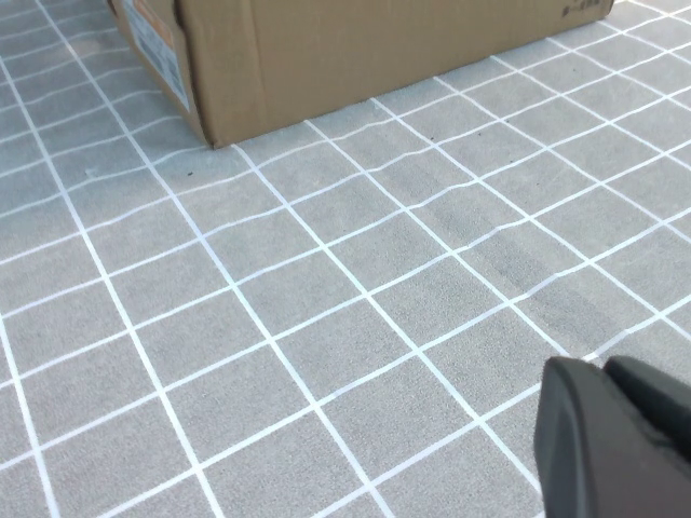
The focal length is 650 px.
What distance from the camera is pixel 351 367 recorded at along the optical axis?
0.865 ft

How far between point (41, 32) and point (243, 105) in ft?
0.796

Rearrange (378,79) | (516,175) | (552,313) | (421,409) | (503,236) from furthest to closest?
(378,79) > (516,175) > (503,236) > (552,313) > (421,409)

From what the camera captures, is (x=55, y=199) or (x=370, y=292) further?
(x=55, y=199)

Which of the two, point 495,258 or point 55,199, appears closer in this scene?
point 495,258

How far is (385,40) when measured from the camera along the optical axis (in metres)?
0.392

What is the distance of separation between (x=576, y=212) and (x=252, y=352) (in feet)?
0.569

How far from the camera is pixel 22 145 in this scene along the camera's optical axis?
1.298ft

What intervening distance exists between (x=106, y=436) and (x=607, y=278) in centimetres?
21.8

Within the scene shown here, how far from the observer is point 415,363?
10.38 inches

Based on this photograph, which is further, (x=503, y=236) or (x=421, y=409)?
(x=503, y=236)

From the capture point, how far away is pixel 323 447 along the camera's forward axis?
0.239 metres

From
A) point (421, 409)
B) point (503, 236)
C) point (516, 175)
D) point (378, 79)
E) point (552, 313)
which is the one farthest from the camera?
point (378, 79)

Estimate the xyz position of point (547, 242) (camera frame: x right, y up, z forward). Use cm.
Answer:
(9.7, 1.5, 31.0)

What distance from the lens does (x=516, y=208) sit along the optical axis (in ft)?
1.080

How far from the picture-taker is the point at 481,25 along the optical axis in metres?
0.423

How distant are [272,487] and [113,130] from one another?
0.264 meters

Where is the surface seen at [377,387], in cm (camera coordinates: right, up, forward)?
(1.4, -4.5, 25.6)

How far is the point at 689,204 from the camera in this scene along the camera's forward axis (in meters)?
0.325

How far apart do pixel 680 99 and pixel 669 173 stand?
0.079 m

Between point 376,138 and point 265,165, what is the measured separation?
6.7cm

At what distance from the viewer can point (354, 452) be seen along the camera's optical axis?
23.6cm

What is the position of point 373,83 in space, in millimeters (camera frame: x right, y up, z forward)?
(19, 118, 408)
